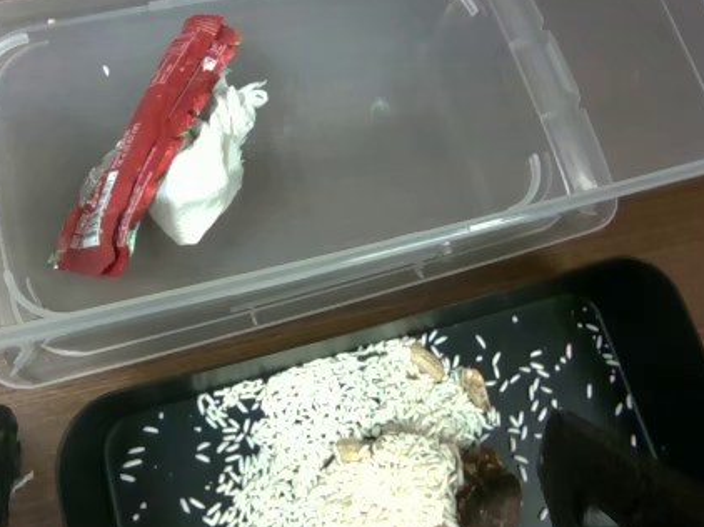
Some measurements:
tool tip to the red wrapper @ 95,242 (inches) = 5
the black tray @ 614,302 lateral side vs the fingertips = right
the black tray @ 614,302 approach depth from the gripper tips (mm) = 153
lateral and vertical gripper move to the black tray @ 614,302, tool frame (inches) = 6 to the right / 3 down
